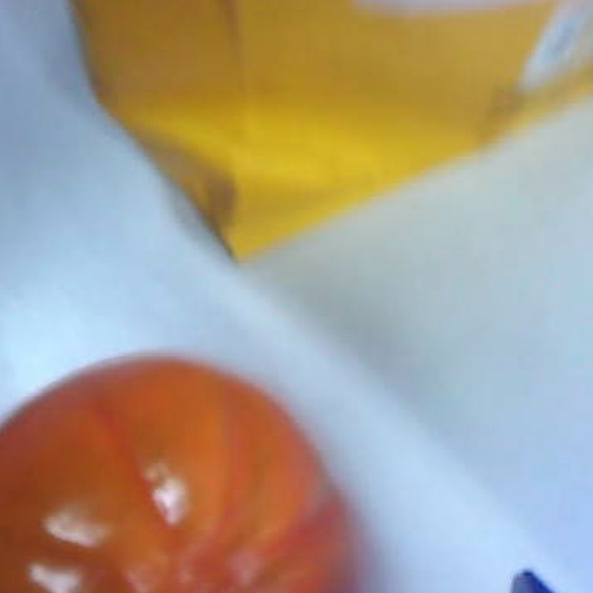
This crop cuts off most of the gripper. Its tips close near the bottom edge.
How far away along the pointing direction is the orange located at (137, 527) from the gripper fingertips? Reply in plain English.
=> Looking down the gripper's axis, the fingertips are behind the orange located at (137, 527) by 0.014 meters.
How far left/right must the TCP travel to sit in line with the orange located at (137, 527)? Reply in plain English.
=> The left-right offset of the orange located at (137, 527) with respect to the end effector is 0.013 meters left.
